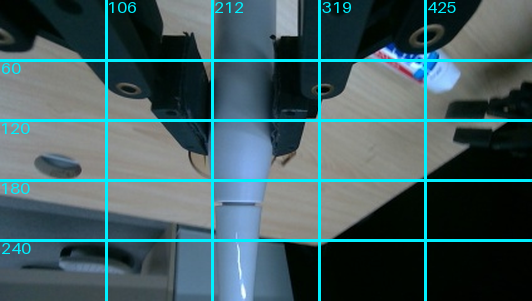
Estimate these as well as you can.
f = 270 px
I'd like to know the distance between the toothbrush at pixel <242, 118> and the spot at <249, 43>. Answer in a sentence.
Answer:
The distance is about 2.7 centimetres.
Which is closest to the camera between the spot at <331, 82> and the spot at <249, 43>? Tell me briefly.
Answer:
Going with the spot at <331, 82>.
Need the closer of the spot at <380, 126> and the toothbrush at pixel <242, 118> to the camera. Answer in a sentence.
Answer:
That's the toothbrush at pixel <242, 118>.
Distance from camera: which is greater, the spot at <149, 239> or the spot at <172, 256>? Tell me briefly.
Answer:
Looks like the spot at <149, 239>.
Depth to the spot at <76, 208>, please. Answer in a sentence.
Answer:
The camera is 127.6 centimetres from the spot at <76, 208>.
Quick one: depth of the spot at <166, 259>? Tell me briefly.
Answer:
138.9 centimetres, roughly.
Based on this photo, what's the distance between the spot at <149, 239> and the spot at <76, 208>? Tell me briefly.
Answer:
Close to 45.7 centimetres.
